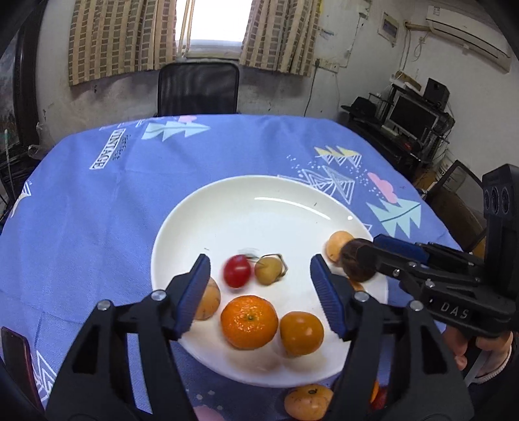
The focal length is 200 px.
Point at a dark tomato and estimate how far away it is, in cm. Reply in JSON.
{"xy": [236, 269], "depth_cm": 16.7}
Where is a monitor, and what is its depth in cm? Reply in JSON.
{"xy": [411, 117], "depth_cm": 114.6}
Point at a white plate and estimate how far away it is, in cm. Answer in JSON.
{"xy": [262, 214], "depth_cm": 26.4}
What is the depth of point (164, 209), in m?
0.247
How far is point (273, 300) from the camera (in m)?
0.185
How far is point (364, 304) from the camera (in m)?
0.065
